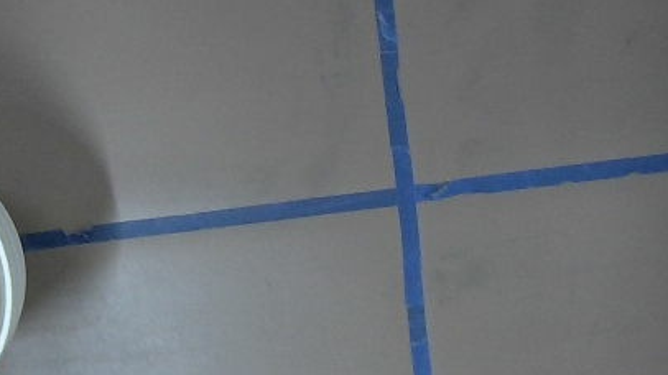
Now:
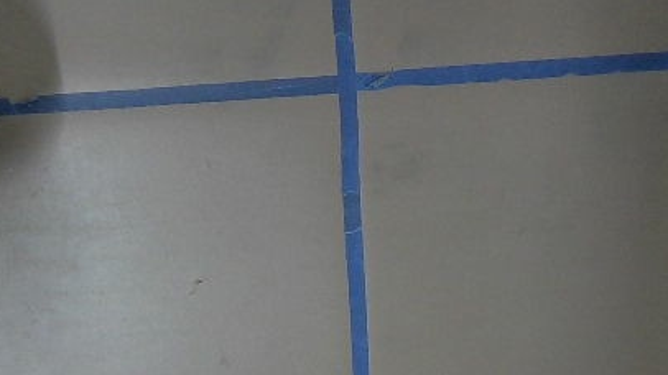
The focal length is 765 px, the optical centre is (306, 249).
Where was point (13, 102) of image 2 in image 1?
[69, 233]
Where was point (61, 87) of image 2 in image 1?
[117, 216]
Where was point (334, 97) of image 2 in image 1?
[394, 210]
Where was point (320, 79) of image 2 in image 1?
[378, 193]
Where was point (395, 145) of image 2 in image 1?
[458, 254]
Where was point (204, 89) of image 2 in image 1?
[261, 210]
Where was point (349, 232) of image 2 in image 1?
[415, 344]
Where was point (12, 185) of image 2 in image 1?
[68, 315]
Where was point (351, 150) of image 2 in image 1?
[413, 261]
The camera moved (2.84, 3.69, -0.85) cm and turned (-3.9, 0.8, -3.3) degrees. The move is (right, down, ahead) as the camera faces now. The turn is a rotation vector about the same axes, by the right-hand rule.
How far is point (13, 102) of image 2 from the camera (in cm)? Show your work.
Match in image 1: (69, 233)
Lens distortion: small
With the camera's turn undone = (69, 233) rotated by (3.9, -0.8, 3.3) degrees = (59, 167)
Shift in y = 167 − 102 = 65 px
Pixels from centre = 167 − 249 = -82 px
Depth = (focal length × move down − pixels from centre × move ahead) / shift = (765 × 3.69 − (-82) × (-0.85)) / 65 = (2822.85 − 69.7) / 65 = 2753.15 / 65 = 42.4 cm
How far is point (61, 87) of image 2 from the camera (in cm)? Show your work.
Match in image 1: (117, 216)
Lens distortion: small
With the camera's turn undone = (117, 216) rotated by (3.9, -0.8, 3.3) degrees = (108, 152)
Shift in y = 152 − 87 = 65 px
Pixels from centre = 152 − 249 = -97 px
Depth = (focal length × move down − pixels from centre × move ahead) / shift = (765 × 3.69 − (-97) × (-0.85)) / 65 = (2822.85 − 82.45) / 65 = 2740.4 / 65 = 42.2 cm
